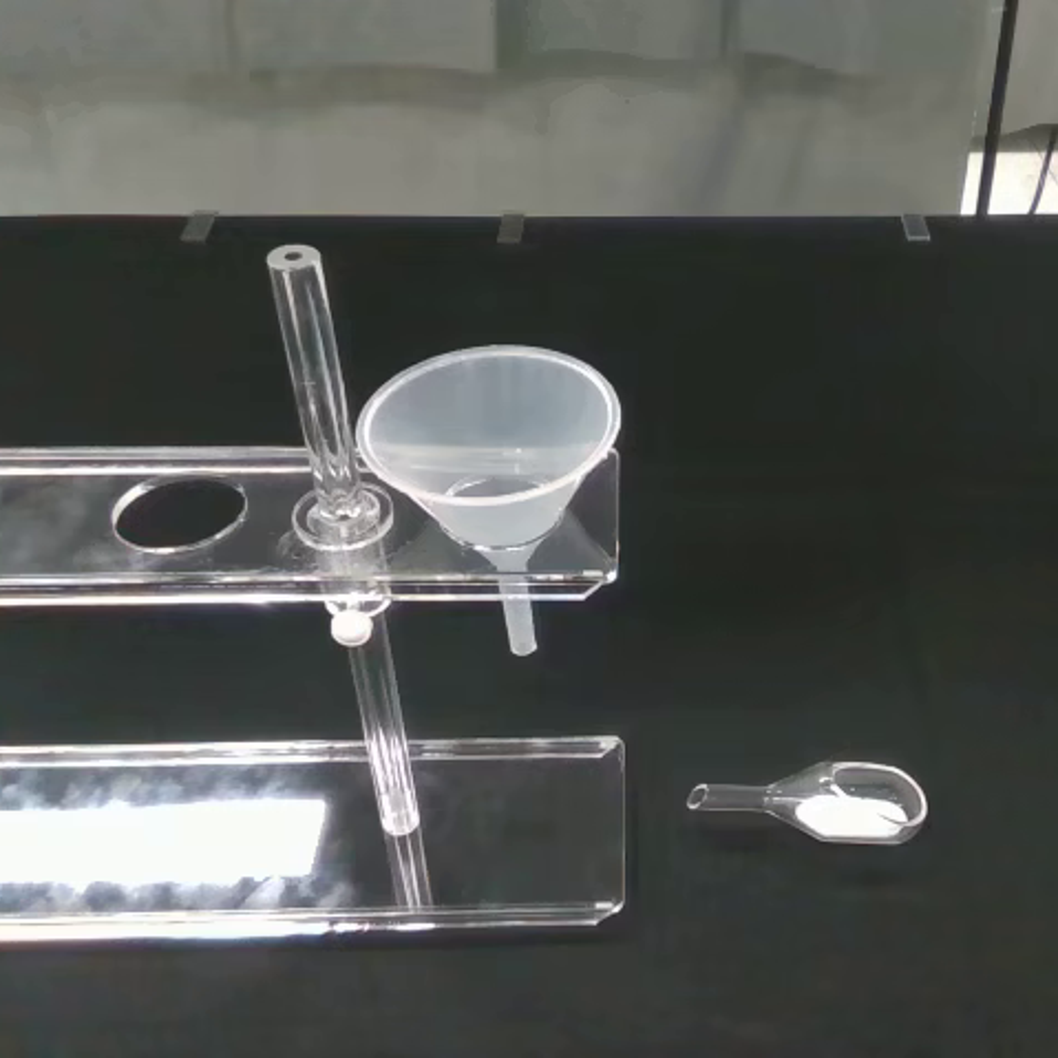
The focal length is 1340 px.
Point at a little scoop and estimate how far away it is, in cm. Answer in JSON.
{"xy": [818, 802], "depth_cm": 60.6}
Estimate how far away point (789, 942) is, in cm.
56.3
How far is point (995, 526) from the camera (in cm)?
77.2
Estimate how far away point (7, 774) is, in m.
0.62
